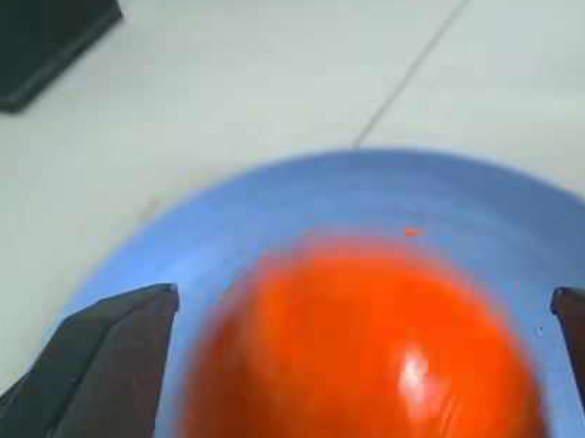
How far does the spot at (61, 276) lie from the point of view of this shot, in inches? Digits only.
9.1
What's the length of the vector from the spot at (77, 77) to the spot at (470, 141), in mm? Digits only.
243
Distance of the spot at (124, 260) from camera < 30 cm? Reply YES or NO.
YES
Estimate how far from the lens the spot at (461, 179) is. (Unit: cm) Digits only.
21.3
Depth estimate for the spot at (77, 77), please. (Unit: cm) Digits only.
36.0
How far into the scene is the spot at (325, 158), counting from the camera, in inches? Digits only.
8.9
